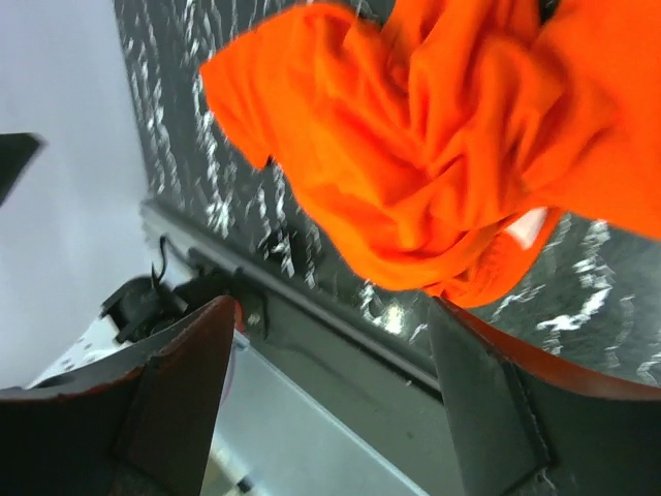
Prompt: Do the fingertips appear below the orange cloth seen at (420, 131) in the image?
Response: Yes.

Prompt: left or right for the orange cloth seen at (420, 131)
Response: Right, judging by the image.

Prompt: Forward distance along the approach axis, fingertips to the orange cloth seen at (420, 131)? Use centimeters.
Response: 10.2 cm from the fingertips.

